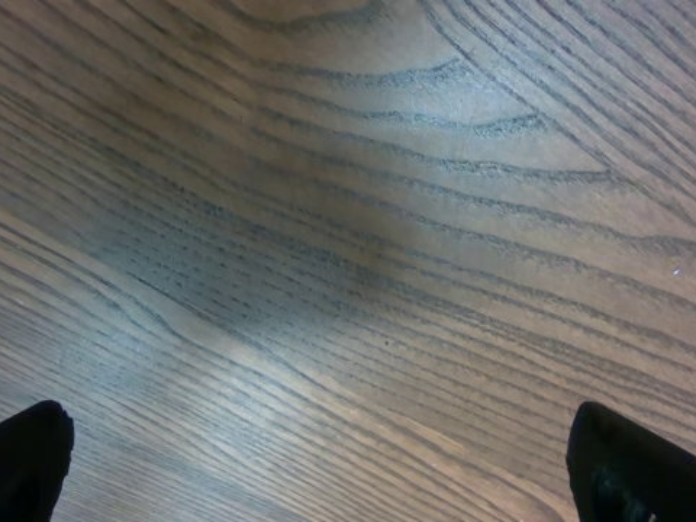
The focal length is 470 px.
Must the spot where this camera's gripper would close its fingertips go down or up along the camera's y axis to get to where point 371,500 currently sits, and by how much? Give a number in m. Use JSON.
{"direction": "down", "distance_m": 0.078}

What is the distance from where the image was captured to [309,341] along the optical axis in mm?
186

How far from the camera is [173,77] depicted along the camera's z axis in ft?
0.482

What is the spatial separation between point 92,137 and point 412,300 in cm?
12.8

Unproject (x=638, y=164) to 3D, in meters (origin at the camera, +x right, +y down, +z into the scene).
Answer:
(0.099, -0.033, 0.168)

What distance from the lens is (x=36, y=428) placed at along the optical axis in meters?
0.080

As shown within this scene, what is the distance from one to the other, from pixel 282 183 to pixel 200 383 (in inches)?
3.56

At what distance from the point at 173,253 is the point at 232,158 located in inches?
1.64

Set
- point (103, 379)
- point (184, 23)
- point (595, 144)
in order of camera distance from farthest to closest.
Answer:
1. point (103, 379)
2. point (595, 144)
3. point (184, 23)

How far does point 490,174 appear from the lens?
0.166 meters

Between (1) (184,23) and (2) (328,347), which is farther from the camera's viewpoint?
(2) (328,347)

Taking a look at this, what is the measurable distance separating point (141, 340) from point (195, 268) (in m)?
0.039

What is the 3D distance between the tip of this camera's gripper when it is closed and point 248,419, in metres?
0.114

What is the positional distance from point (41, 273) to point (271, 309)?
3.44 inches

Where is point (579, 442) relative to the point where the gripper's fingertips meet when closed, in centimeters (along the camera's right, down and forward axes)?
(4.9, -0.1, -0.7)

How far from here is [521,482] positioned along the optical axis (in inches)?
8.69

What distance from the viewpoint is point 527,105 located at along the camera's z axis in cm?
15.8

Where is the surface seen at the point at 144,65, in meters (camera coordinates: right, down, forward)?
(-0.065, -0.062, 0.145)

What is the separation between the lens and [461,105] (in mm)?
157

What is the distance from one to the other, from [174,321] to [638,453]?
152 millimetres

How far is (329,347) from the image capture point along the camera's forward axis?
0.187m

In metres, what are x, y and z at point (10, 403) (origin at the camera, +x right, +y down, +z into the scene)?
(-0.143, 0.061, 0.188)

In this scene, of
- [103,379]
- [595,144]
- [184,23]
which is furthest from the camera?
[103,379]

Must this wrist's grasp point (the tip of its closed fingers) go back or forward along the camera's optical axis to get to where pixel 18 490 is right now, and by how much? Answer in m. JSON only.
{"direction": "back", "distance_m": 0.018}

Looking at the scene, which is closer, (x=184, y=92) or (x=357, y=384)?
(x=184, y=92)

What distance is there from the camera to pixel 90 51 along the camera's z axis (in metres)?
0.142

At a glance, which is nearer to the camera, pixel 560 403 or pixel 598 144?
pixel 598 144
